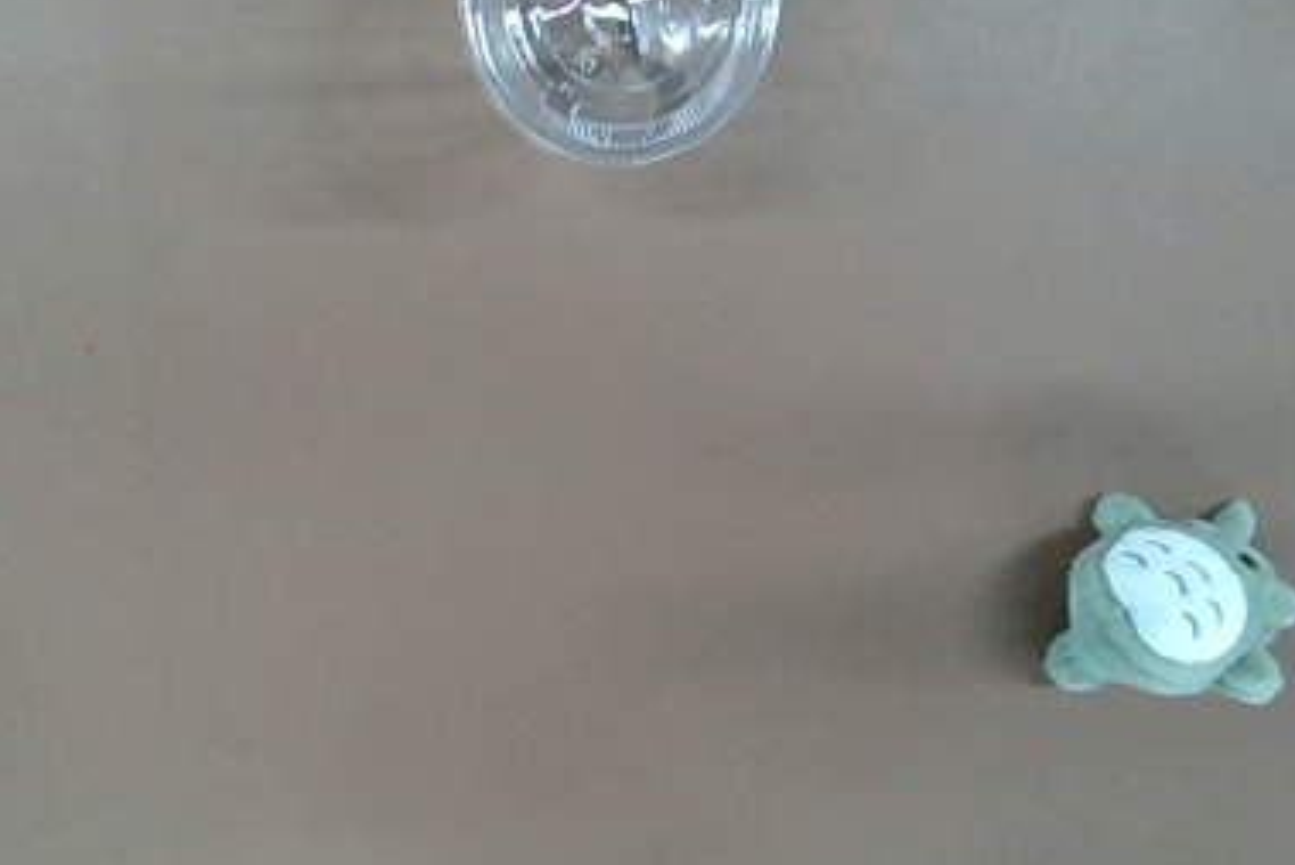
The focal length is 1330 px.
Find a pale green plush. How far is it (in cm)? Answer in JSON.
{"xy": [1177, 603], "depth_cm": 55.9}
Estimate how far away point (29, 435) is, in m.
0.575
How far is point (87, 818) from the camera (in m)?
0.623
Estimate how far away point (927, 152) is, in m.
0.567
